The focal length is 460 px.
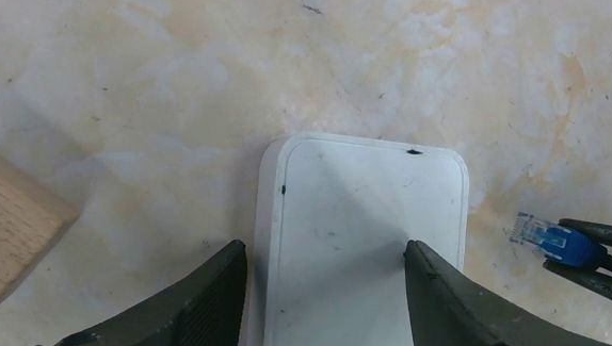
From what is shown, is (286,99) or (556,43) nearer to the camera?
(286,99)

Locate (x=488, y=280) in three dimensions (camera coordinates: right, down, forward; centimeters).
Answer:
(7.6, 4.5, 18.6)

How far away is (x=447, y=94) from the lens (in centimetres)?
18.2

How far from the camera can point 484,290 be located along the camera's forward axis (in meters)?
0.099

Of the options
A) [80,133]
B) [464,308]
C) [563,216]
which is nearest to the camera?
[464,308]

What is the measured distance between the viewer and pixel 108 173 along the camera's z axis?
0.142 metres

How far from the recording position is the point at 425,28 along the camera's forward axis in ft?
0.589

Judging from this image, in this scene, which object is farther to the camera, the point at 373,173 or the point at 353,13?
the point at 353,13

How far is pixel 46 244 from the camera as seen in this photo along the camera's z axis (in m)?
0.110

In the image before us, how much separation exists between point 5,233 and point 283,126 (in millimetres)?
86

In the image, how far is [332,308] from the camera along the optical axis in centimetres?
14.0

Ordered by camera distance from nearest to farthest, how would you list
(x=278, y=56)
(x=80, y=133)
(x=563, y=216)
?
(x=80, y=133), (x=278, y=56), (x=563, y=216)

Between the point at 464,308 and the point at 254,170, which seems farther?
the point at 254,170

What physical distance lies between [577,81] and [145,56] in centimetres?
18.3

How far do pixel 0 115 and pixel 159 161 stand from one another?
1.74 inches

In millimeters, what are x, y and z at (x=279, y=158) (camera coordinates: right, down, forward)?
(-8, -4, 138)

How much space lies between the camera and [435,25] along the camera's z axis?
0.594ft

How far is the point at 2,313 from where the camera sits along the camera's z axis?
132 millimetres

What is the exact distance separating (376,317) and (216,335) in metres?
0.060

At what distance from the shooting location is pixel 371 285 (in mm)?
145

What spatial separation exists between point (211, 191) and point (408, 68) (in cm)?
8.7

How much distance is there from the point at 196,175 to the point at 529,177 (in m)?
0.139

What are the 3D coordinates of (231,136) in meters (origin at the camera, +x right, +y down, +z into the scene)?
(-0.024, -0.012, 0.154)
